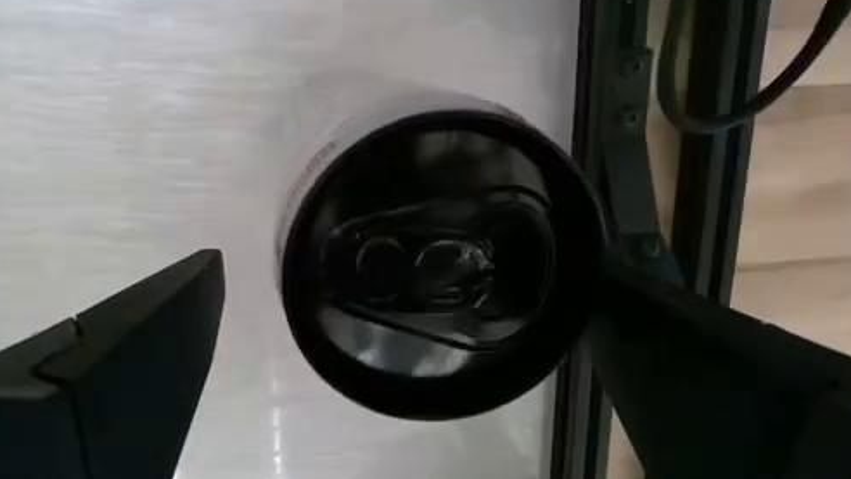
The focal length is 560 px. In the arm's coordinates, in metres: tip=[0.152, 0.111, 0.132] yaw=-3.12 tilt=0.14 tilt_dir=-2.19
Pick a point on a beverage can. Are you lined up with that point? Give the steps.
Beverage can: at (433, 267)
Where the gripper would land: (404, 273)
Error right in the picture ≈ 0.003 m
Error up in the picture ≈ 0.007 m
Picture right, in the arm's axes = (cos(yaw), sin(yaw)) = (cos(-3.12), sin(-3.12)) = (-1.000, -0.022)
Picture up, in the arm's axes = (-sin(yaw), cos(yaw)) = (0.022, -1.000)
Move = error right * picture right + error up * picture up = 0.003 * (-1.000, -0.022) + 0.007 * (0.022, -1.000) = (-0.003, -0.007) m
New position = tip + move = (0.152, 0.111) + (-0.003, -0.007) = (0.149, 0.104) m
Distance to move = sqrt((-0.003)^2 + (-0.007)^2) = 0.008 m
Lined up (within 0.02 m)? 0.008 < 0.02, so yes
